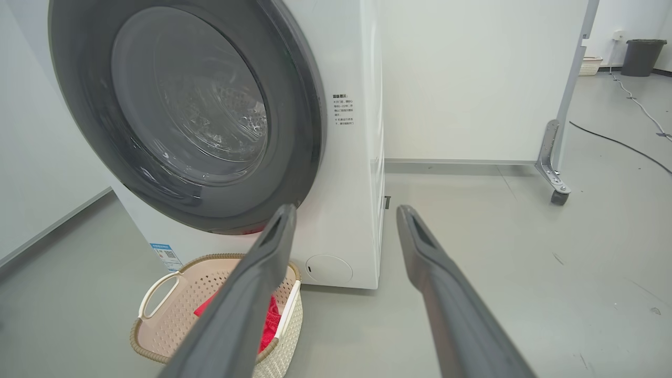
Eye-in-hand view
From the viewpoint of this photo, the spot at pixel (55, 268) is 0.802 meters away.
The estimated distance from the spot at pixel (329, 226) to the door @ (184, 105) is 0.339 meters.
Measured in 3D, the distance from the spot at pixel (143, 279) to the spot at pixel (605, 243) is 1.274 meters.
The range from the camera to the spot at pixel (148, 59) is 0.411 meters.
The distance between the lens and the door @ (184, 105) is 0.451 meters.
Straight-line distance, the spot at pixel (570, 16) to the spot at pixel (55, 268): 1.696 meters.
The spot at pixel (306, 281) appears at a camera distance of 0.606 meters.
